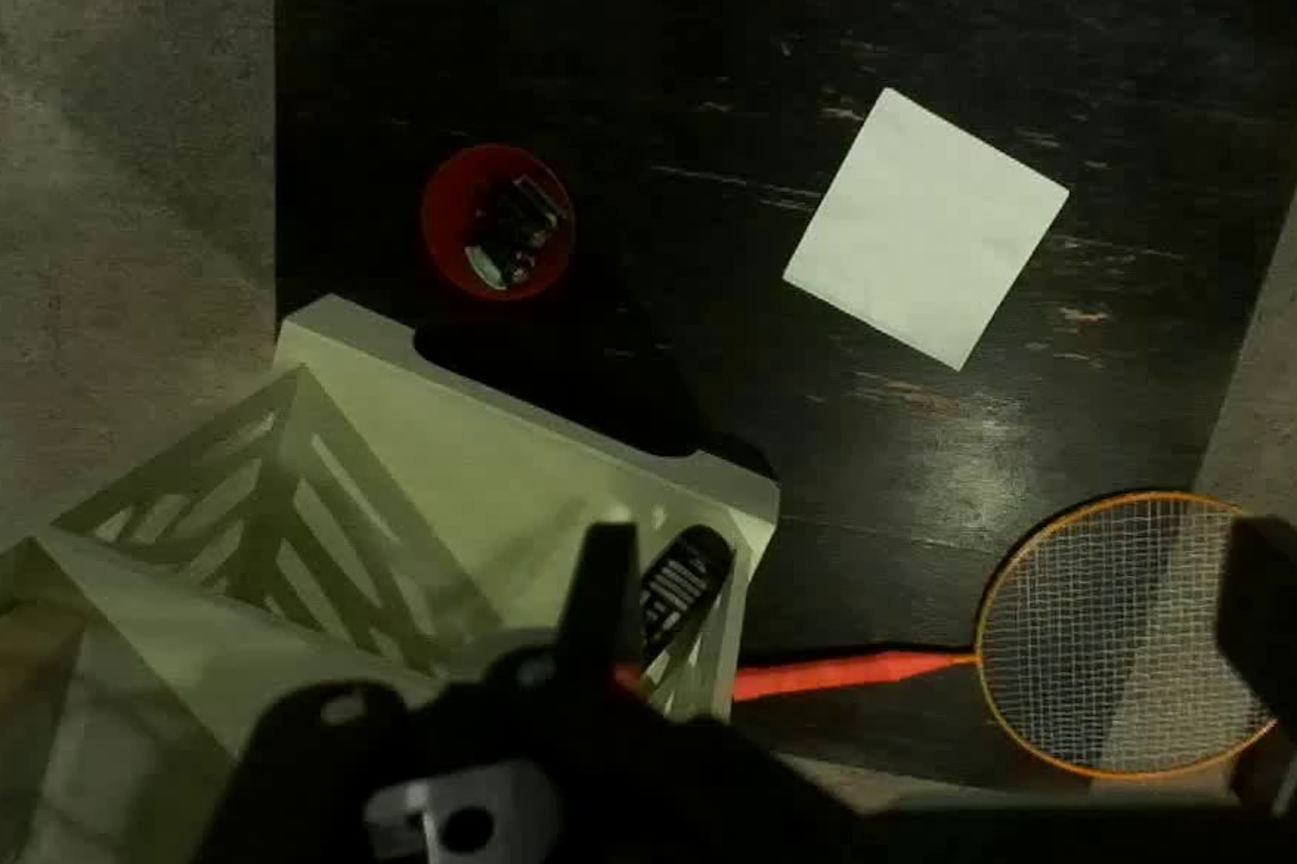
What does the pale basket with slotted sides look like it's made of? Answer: It looks like moulded plastic.
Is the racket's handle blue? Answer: No, it's orange-red.
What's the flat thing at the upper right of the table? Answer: A white square, like paper or a napkin.
Would a ruler show the red cup at (448, 217) as wider than 8 cm? Answer: yes
